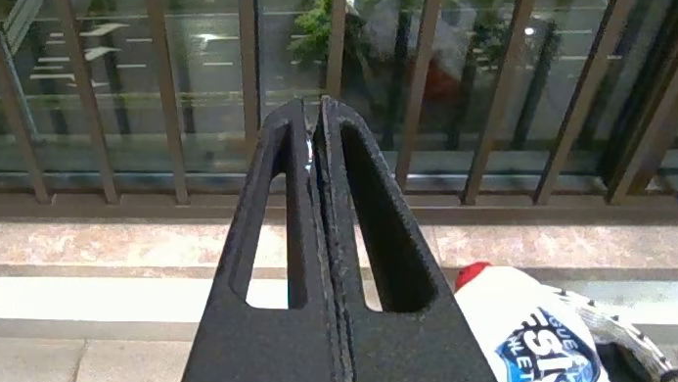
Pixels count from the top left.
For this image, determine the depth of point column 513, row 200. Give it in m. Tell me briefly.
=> Depth: 1.31 meters.
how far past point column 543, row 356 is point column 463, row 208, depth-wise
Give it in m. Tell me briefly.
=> It's 0.43 meters farther away.
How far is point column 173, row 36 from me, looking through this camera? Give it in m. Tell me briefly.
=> It's 0.97 meters away.
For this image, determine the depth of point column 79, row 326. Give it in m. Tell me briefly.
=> Looks like 1.27 meters.
